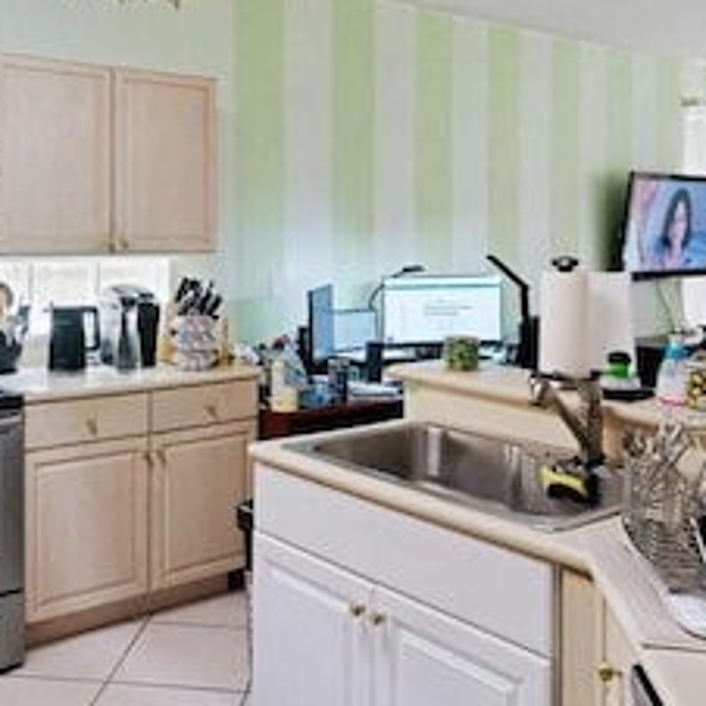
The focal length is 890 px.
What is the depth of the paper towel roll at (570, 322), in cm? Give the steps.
Edge pixels: (574, 267), (574, 379)
Physical size ≈ 25.5 cm
Size in pixels = 379 − 267 = 112 px
Depth = focal length × physical size / size in pixels = 890 × 25.5 / 112 = 202.6 cm
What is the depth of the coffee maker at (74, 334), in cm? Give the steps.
Edge pixels: (72, 305), (72, 372)
Physical size ≈ 25.8 cm
Size in pixels = 372 − 305 = 67 px
Depth = focal length × physical size / size in pixels = 890 × 25.8 / 67 = 342.7 cm
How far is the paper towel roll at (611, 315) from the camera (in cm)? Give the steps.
Edge pixels: (600, 271), (602, 370)
Physical size ≈ 22.5 cm
Size in pixels = √((602 − 600)² + (370 − 271)²) = 99 px
Depth = focal length × physical size / size in pixels = 890 × 22.5 / 99 = 202.3 cm
